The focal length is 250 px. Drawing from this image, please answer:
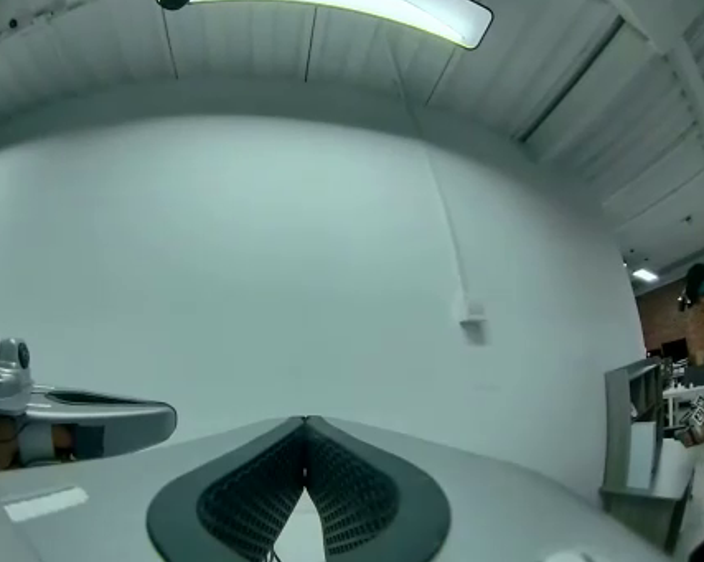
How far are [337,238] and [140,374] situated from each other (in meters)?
0.707

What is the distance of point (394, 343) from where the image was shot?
0.725 metres

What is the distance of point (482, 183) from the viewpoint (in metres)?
1.159

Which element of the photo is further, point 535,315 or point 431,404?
point 535,315

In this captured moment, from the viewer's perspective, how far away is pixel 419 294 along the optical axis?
81.2cm

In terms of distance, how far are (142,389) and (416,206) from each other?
3.558 feet

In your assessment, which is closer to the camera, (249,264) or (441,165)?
(249,264)

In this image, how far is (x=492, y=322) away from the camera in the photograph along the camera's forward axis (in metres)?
0.865

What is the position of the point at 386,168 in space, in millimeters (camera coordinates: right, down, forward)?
(150, -458, 996)

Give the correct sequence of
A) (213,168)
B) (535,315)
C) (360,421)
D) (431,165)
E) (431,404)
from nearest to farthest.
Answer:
1. (360,421)
2. (431,404)
3. (213,168)
4. (535,315)
5. (431,165)

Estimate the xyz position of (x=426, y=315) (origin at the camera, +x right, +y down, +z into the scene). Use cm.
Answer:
(23.8, 10.8, 79.1)

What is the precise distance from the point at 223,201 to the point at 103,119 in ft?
3.059

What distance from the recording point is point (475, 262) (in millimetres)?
940

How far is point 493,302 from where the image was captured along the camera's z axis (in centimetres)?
90.0

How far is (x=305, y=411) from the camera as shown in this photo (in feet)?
1.913

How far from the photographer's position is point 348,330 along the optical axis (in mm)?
699

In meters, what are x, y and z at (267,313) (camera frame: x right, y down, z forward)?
(-0.228, 0.090, 0.647)

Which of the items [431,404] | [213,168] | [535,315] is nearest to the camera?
[431,404]

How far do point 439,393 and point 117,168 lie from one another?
140.1 cm

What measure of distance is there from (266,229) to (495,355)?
882 mm

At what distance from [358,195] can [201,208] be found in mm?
547

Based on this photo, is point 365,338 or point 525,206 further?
point 525,206

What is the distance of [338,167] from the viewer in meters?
0.926
